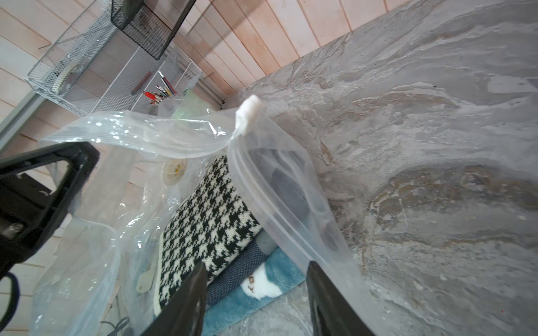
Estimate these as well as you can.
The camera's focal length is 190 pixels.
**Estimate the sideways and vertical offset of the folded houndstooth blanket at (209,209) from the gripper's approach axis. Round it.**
Shift 8 centimetres left and 10 centimetres down.

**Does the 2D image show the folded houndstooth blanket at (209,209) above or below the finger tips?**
In the 2D image, the folded houndstooth blanket at (209,209) is above the finger tips.

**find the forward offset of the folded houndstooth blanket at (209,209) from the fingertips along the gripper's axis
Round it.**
Roughly 17 centimetres.

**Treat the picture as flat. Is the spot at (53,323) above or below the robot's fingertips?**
In the picture, the spot at (53,323) is below the robot's fingertips.

